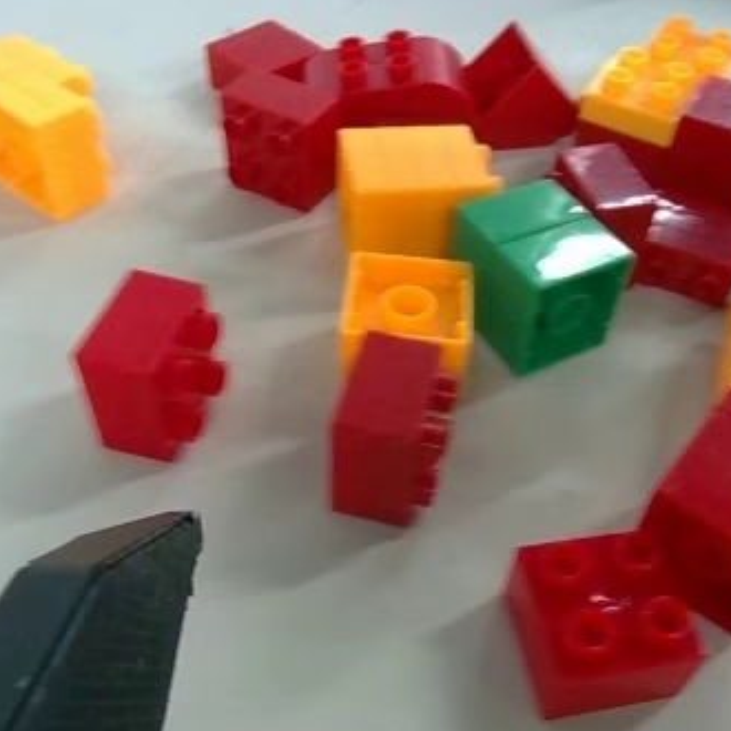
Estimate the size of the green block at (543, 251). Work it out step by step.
Real size ≈ 4.7 cm
Endpoints: (524, 187), (574, 353)
Size in pixels = √((574 − 524)² + (353 − 187)²) = 173 px
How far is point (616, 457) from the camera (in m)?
0.220
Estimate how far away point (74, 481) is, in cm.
20.2
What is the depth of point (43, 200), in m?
0.255
